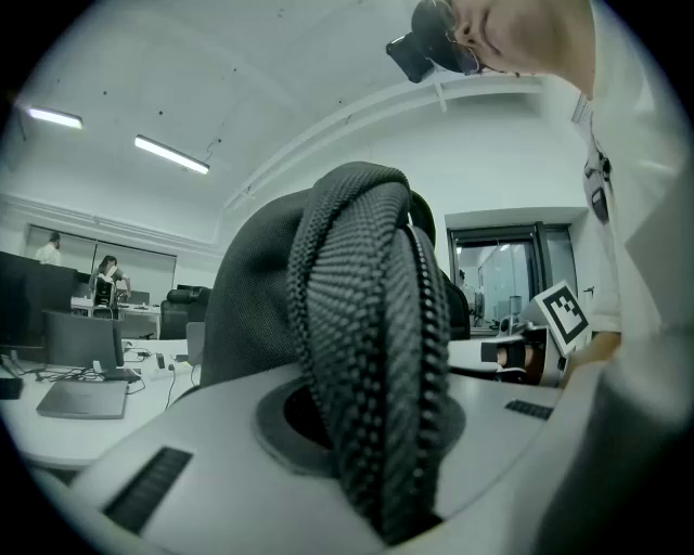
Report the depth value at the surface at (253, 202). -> 2.61 m.
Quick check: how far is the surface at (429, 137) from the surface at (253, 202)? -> 2.89 m.
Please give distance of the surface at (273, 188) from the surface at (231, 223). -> 1.41 m.
